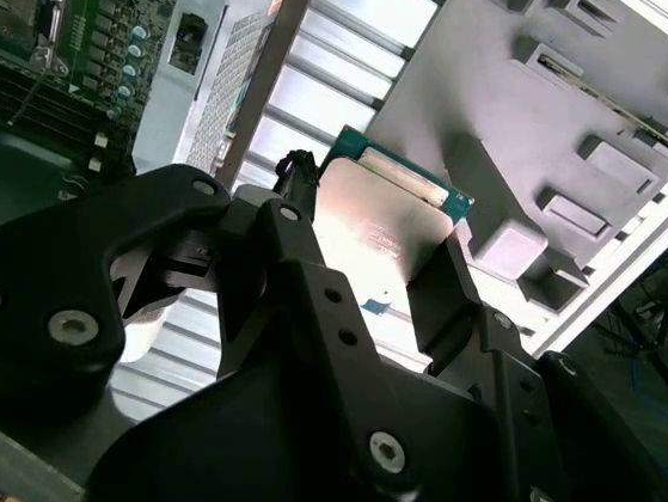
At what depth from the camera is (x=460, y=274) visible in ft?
0.445

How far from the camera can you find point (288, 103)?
345mm

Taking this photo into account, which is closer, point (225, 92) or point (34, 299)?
point (34, 299)

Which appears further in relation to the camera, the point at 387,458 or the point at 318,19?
the point at 318,19

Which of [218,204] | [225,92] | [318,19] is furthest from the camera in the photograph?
[318,19]

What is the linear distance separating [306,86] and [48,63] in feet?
0.567

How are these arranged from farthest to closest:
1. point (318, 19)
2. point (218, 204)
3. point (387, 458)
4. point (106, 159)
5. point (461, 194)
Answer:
point (106, 159) → point (318, 19) → point (461, 194) → point (218, 204) → point (387, 458)

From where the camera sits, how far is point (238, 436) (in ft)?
0.208

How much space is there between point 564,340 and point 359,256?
374 millimetres

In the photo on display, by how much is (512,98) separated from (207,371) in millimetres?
381

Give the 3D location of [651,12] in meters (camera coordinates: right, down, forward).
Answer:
(0.204, -0.153, 0.298)

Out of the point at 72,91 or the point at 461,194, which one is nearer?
the point at 461,194

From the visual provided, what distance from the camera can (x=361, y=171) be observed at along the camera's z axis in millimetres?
134

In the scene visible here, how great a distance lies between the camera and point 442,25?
308 millimetres

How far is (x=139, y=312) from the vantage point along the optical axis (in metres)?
0.100

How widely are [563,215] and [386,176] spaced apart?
10.97 inches

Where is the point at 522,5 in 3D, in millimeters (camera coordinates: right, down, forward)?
(109, -142, 270)

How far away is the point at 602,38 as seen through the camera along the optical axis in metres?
0.307

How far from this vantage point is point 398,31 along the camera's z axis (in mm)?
317

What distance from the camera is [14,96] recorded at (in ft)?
1.079

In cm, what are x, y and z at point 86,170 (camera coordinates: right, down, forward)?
(-18.5, -6.0, 35.3)

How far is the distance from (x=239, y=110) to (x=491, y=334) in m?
0.265

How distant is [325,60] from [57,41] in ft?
0.580
